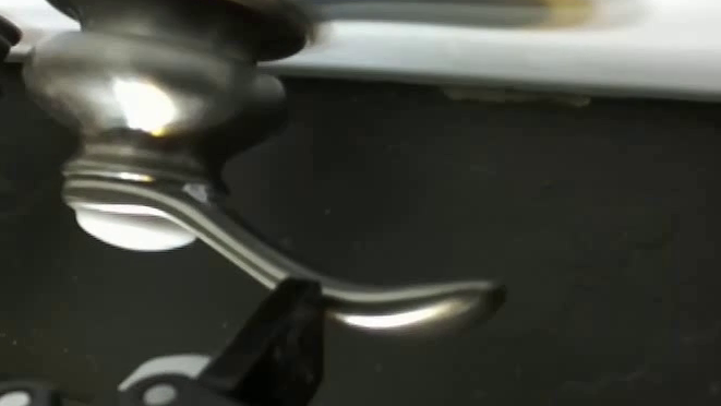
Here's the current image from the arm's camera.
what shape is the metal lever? It's a slender, gently S-curved arm with a rounded tip.
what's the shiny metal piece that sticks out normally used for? It's a lever handle, normally turned by hand to operate the fixture it's attached to.
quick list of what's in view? metal lever handle, black gripper, dark surface, white edge
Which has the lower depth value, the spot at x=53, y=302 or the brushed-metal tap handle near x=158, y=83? The brushed-metal tap handle near x=158, y=83.
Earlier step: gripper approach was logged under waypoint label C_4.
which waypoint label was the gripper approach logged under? The gripper approach was logged under waypoint C_4.
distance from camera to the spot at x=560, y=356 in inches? 7.9 inches.
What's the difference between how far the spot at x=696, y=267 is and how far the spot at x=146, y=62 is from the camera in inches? 1.1 inches.
